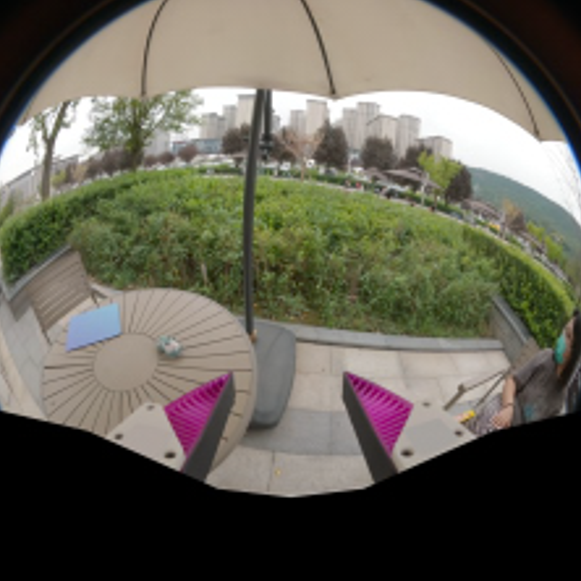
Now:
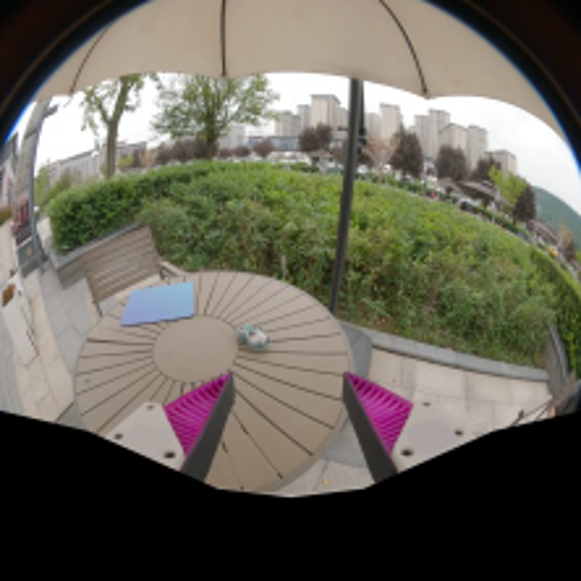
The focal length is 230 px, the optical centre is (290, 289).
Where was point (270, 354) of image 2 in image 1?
[185, 360]
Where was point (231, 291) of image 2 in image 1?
[150, 308]
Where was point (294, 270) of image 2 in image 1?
[214, 277]
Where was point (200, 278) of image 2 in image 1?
[124, 298]
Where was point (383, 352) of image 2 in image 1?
[309, 344]
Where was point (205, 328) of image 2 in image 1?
[131, 344]
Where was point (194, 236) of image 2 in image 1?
[121, 253]
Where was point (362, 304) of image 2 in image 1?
[281, 302]
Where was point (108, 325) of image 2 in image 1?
[57, 352]
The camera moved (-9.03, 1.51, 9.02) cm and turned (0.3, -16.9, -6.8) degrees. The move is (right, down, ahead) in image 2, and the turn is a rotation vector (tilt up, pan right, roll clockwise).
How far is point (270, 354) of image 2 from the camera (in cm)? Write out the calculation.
In image 1: (185, 360)
Lens distortion: too large to triangulate
Depth: about 55.2 cm
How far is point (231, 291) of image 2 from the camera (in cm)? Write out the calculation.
In image 1: (150, 308)
Lens distortion: too large to triangulate
Depth: about 77.2 cm
